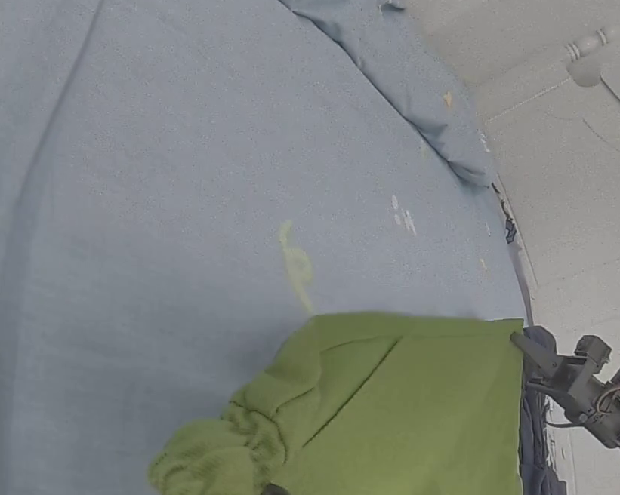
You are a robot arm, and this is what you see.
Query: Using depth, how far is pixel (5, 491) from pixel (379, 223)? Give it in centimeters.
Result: Approx. 30.0 centimeters.
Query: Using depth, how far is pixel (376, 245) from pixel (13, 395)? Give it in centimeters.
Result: Approx. 25.9 centimeters.
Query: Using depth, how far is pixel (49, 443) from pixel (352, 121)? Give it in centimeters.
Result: Approx. 35.6 centimeters.
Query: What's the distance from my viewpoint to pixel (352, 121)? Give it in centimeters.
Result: Approx. 37.3 centimeters.
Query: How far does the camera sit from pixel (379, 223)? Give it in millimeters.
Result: Approx. 325 millimeters.
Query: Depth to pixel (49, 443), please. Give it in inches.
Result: Approx. 3.3 inches.
